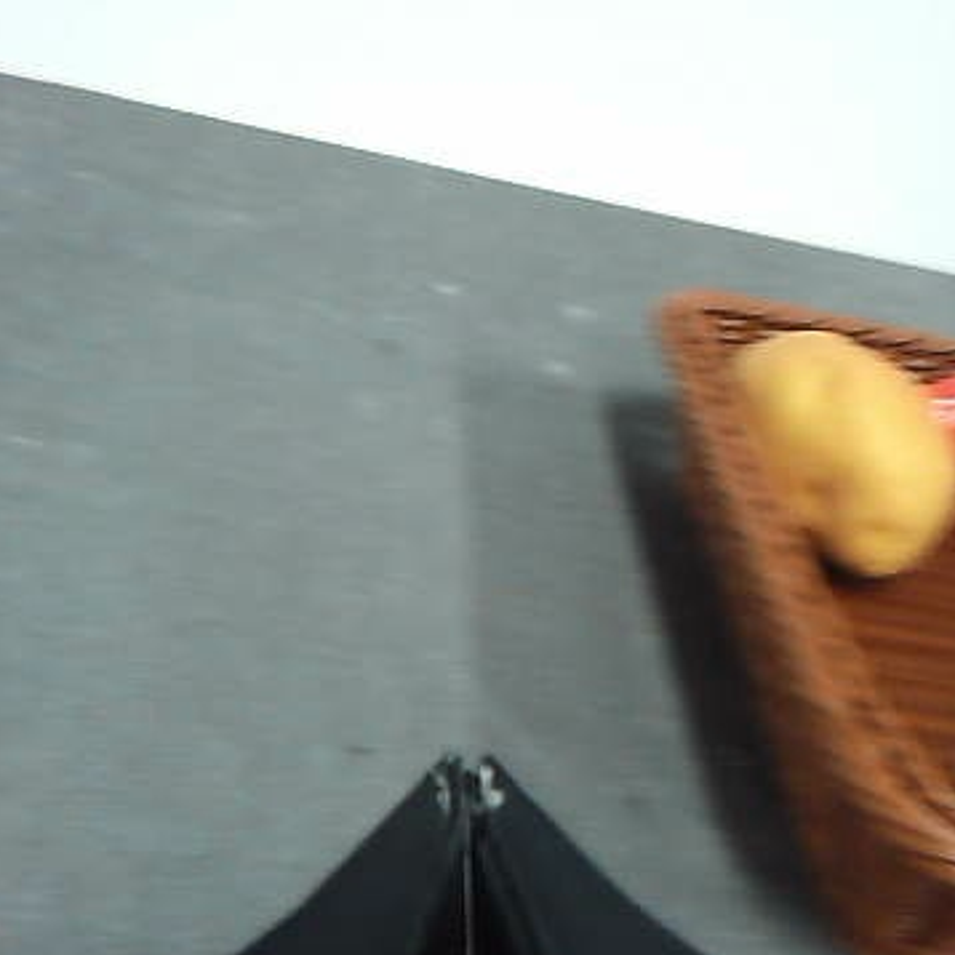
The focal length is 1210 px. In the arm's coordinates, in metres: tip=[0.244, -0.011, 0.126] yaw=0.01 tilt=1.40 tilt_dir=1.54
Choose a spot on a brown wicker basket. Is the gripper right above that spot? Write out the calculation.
Brown wicker basket: at (846, 793)
Going straight down, the gripper lands: below the image
Gap right in the image ~ 0.091 m
Gap up in the image ~ 0.095 m
Image right, in the arm's axes = (cos(yaw), sin(yaw)) = (cos(0.01), sin(0.01)) = (1.000, 0.010)
Image up, in the arm's axes = (-sin(yaw), cos(yaw)) = (-0.010, 1.000)
Move = gap right * image right + gap up * image up = 0.091 * (1.000, 0.010) + 0.095 * (-0.010, 1.000) = (0.090, 0.096) m
New position = tip + move = (0.244, -0.011) + (0.090, 0.096) = (0.334, 0.085) m
Distance to move = sqrt(0.090**2 + 0.096**2) = 0.132 m
Lined up (within 0.02 m)? 0.132 >= 0.02, so no
